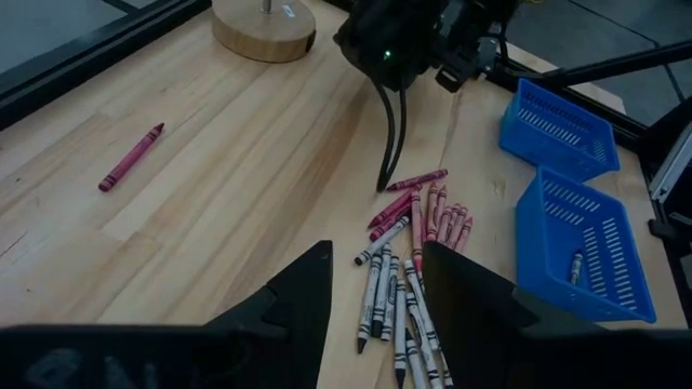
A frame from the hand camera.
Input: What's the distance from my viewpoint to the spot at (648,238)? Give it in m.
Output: Roughly 0.478 meters
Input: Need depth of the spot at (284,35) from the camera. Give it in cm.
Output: Roughly 46.0 centimeters
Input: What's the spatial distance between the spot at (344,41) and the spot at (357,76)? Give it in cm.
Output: Roughly 15.0 centimeters
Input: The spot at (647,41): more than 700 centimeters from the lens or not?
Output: No
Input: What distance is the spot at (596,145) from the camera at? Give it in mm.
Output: Roughly 510 millimeters
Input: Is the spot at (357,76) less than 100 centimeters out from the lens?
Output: Yes
